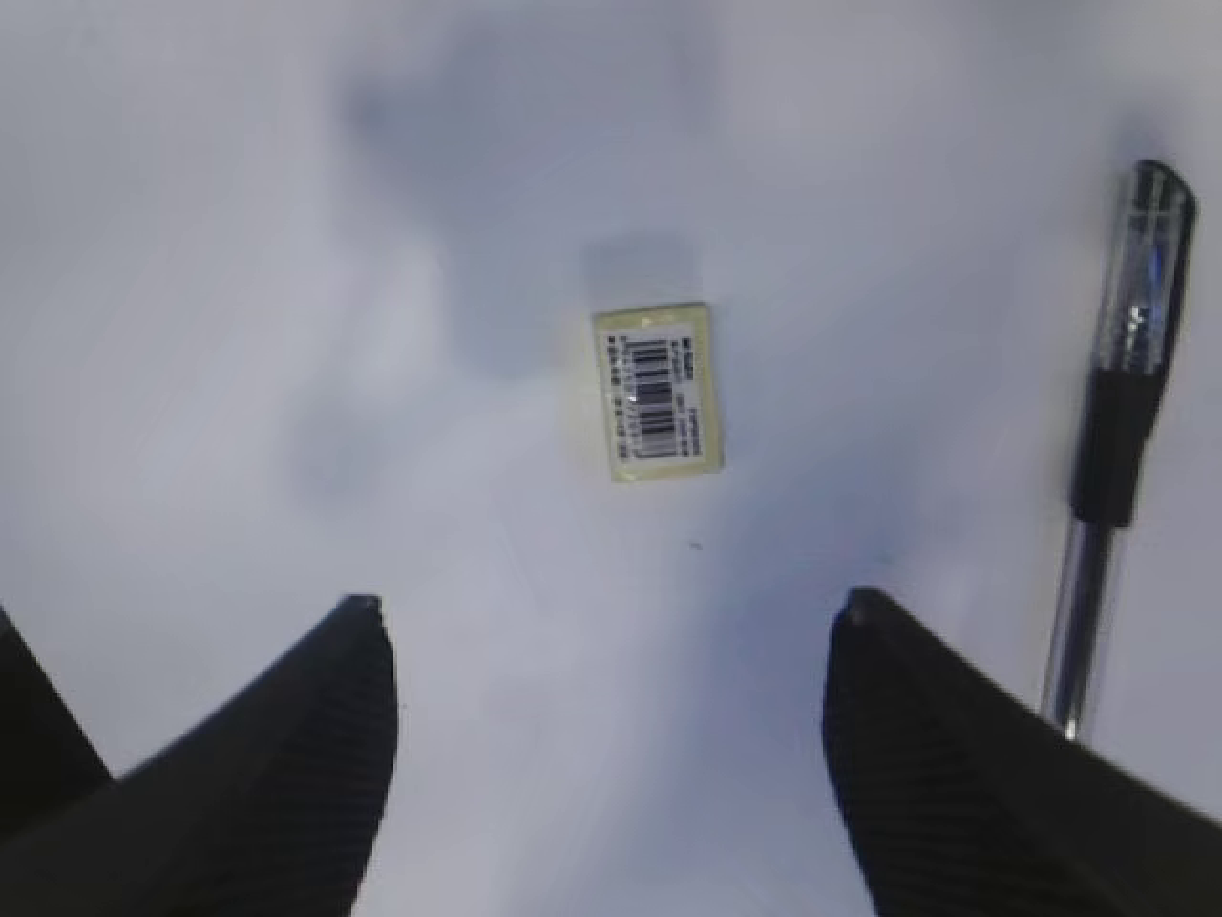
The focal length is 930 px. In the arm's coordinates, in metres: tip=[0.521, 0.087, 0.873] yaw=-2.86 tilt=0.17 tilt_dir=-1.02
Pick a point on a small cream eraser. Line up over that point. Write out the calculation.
Small cream eraser: at (657, 390)
Spot straight below the gripper: (615, 451)
Error right in the image ≈ 0.009 m
Error up in the image ≈ 0.013 m
Image right, in the arm's axes = (cos(yaw), sin(yaw)) = (cos(-2.86), sin(-2.86)) = (-0.961, -0.278)
Image up, in the arm's axes = (-sin(yaw), cos(yaw)) = (0.278, -0.961)
Move = error right × image right + error up × image up = 0.009 × (-0.961, -0.278) + 0.013 × (0.278, -0.961) = (-0.005, -0.015) m
Target = tip + move = (0.521, 0.087) + (-0.005, -0.015) = (0.516, 0.072) m
Distance to move = √((-0.005)² + (-0.015)²) = 0.016 m
Lined up before moving (within 0.02 m)? 0.016 < 0.02, so yes
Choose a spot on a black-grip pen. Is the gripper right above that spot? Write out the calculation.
Black-grip pen: at (1108, 461)
Spot straight below the gripper: (615, 451)
Error right in the image ≈ 0.097 m
Error up in the image ≈ 0.001 m
Image right, in the arm's axes = (cos(yaw), sin(yaw)) = (cos(-2.86), sin(-2.86)) = (-0.961, -0.278)
Image up, in the arm's axes = (-sin(yaw), cos(yaw)) = (0.278, -0.961)
Move = error right × image right + error up × image up = 0.097 × (-0.961, -0.278) + 0.001 × (0.278, -0.961) = (-0.093, -0.028) m
Target = tip + move = (0.521, 0.087) + (-0.093, -0.028) = (0.428, 0.059) m
Distance to move = √((-0.093)² + (-0.028)²) = 0.097 m
Lined up (within 0.02 m)? 0.097 ≥ 0.02, so no
